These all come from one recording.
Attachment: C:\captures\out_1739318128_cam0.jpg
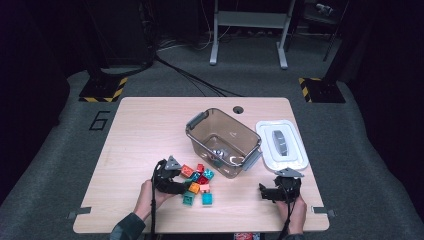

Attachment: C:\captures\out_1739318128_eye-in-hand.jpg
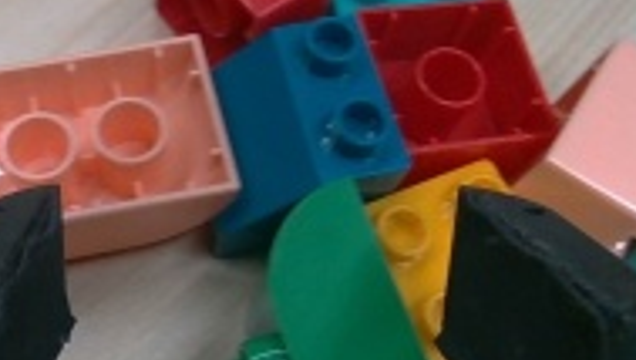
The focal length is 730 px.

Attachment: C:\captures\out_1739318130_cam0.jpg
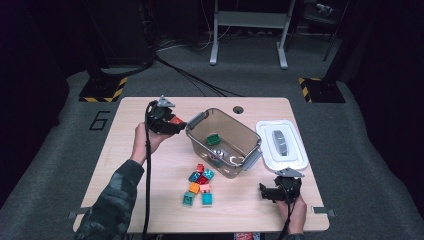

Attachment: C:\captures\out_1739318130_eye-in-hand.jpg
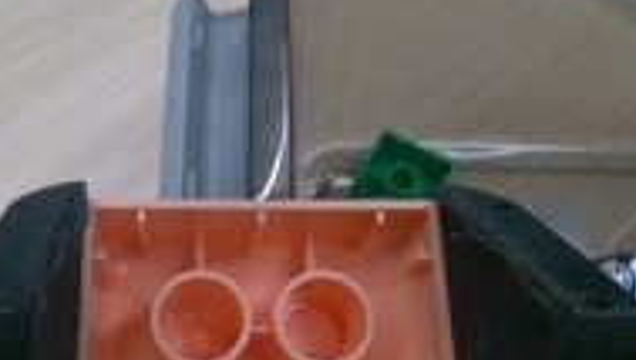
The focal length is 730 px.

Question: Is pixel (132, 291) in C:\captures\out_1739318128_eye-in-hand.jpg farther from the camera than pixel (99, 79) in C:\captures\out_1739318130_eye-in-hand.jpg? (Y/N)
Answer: N

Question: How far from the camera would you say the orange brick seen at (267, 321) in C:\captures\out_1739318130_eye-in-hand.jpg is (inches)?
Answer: Approximately 3.7 inches

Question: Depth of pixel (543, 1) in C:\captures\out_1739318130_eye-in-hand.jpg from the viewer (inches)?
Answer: Approximately 15.5 inches

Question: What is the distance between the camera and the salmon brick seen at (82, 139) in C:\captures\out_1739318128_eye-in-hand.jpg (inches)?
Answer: Approximately 5.0 inches

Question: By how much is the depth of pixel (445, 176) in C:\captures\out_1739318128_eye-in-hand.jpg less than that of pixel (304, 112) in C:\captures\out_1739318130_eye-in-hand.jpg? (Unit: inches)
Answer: 7.8 inches

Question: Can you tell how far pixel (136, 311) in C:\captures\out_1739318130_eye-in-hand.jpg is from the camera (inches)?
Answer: Approximately 3.8 inches

